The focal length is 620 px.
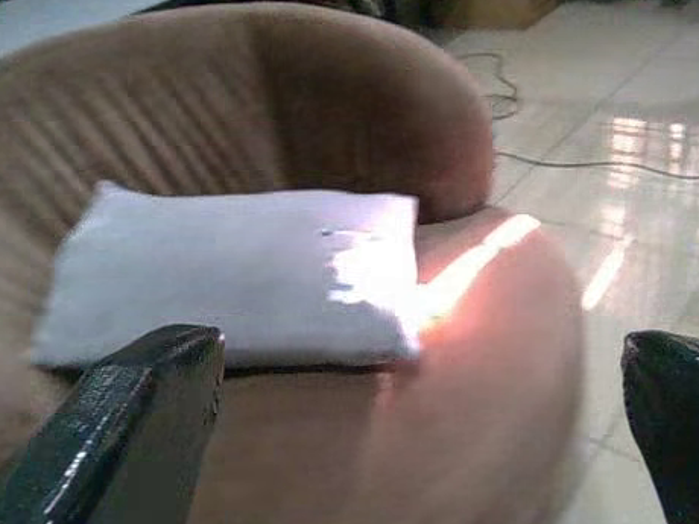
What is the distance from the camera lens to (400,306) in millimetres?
602

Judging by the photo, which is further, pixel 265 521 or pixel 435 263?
pixel 435 263

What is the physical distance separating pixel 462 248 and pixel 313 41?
0.363 meters

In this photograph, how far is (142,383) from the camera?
0.243 ft

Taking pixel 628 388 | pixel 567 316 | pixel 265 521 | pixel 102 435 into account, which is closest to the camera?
pixel 102 435

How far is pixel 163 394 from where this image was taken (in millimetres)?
77

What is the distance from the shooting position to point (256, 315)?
24.49 inches

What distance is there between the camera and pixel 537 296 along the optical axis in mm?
728

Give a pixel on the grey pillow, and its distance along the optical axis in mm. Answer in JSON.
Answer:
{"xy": [228, 271], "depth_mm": 637}

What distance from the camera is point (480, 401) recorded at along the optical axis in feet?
1.985

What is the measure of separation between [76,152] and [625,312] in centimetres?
97.0

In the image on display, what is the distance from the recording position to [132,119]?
85.6 centimetres

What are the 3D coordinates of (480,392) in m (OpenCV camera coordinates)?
(0.132, 0.132, 0.614)

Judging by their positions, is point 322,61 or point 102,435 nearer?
point 102,435

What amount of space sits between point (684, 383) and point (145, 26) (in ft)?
3.130

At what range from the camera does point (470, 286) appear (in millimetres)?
738

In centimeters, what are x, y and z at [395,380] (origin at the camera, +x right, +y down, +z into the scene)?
(4.7, 12.1, 62.5)

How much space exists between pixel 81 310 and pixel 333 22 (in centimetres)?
52.9
